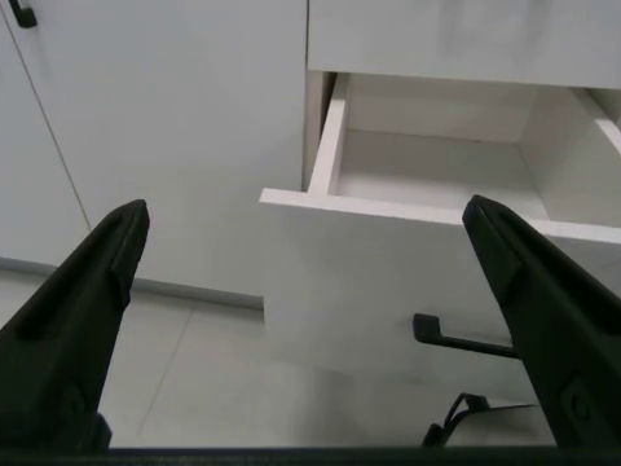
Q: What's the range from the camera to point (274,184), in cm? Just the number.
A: 61.3
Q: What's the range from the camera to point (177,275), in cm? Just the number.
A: 76.0
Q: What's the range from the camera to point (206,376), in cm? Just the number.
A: 76.8
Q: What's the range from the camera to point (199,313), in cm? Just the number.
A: 84.7
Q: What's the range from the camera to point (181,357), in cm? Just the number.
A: 78.7
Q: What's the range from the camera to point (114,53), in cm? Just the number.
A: 52.1
